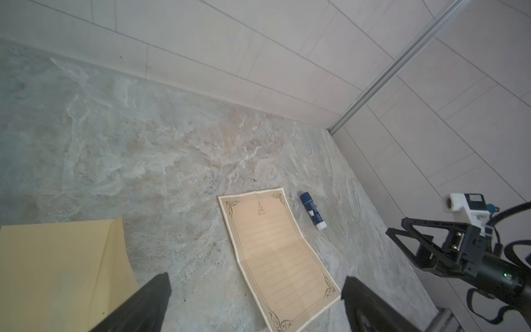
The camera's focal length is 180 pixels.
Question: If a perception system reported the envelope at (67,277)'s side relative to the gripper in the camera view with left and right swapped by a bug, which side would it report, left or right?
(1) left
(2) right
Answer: 2

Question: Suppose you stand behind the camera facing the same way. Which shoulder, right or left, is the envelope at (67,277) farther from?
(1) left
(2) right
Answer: 2

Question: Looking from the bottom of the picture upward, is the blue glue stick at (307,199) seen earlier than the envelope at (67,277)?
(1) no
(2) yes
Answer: 1

